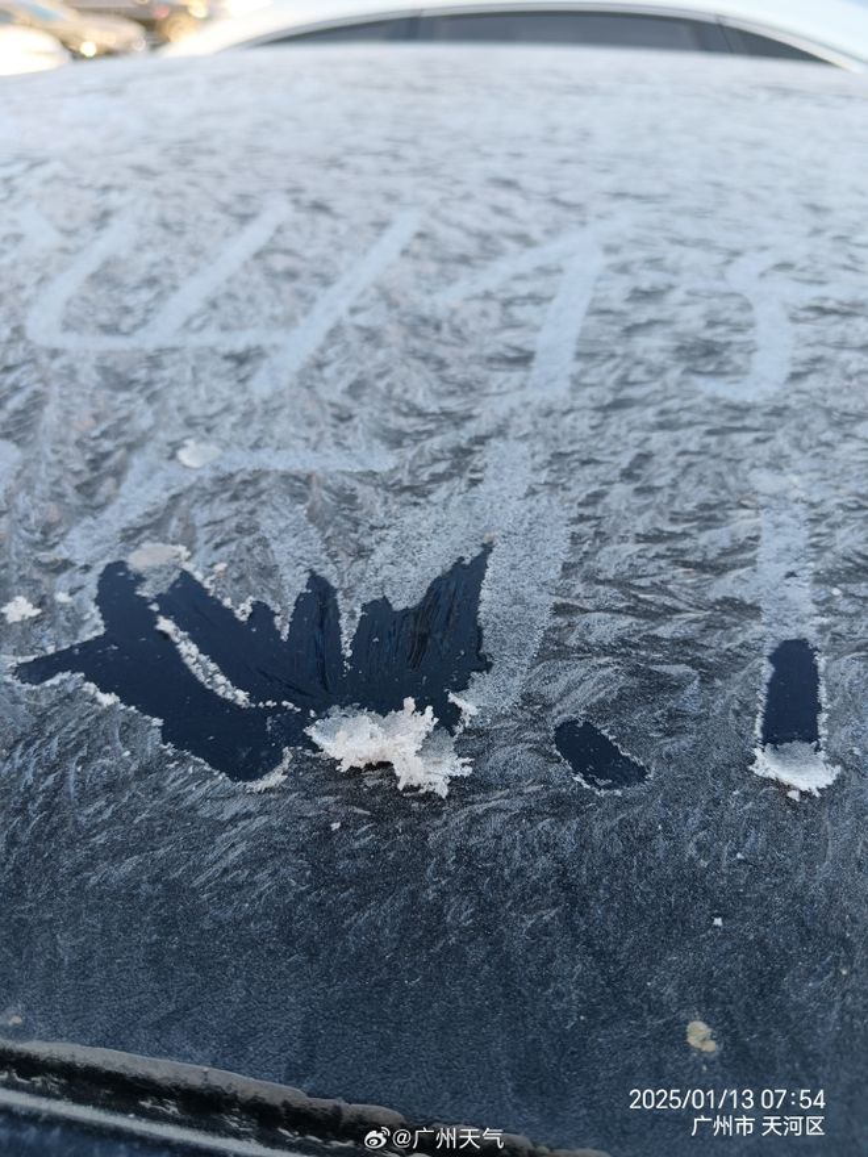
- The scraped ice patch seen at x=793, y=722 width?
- 0.016 m
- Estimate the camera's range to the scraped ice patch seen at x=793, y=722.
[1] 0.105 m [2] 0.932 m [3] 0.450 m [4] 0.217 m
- 3
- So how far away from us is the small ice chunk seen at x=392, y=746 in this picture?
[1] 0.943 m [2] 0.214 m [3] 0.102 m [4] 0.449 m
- 4
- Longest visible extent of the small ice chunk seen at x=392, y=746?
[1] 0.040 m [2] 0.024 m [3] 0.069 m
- 1
